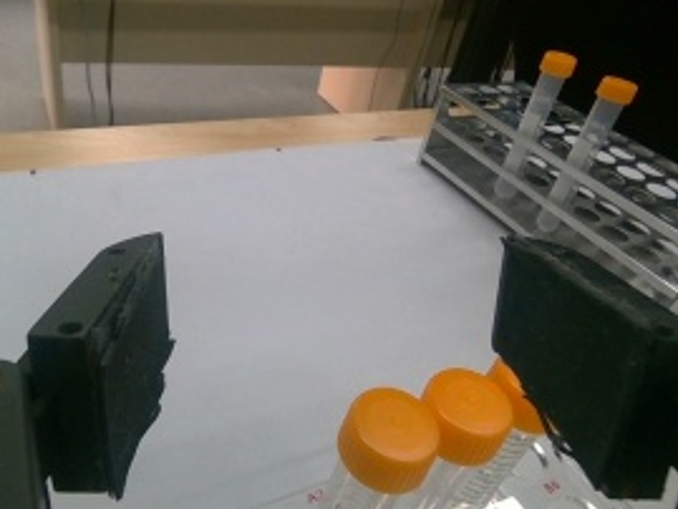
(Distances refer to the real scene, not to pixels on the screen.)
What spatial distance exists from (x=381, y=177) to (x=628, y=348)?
408 millimetres

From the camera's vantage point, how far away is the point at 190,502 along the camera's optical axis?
0.708ft

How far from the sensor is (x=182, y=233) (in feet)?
1.171

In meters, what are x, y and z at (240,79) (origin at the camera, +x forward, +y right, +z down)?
(2.470, -0.451, -0.798)

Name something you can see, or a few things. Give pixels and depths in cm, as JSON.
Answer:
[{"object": "caps", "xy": [389, 439], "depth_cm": 11.7}]

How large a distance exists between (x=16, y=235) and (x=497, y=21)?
58.74 inches

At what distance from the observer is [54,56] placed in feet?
4.573

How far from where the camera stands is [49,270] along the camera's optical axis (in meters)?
0.300

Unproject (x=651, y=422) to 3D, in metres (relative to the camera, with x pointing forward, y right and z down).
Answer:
(0.079, 0.042, 0.023)

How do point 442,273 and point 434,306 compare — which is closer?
point 434,306

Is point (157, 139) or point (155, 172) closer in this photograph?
point (155, 172)

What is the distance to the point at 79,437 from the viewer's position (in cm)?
6.7

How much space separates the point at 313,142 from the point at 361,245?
0.195 m

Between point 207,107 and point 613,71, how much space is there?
1.433m

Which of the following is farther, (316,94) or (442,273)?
(316,94)

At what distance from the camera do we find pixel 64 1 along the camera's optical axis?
4.305 ft

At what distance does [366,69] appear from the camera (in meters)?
2.081

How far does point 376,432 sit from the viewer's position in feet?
0.385
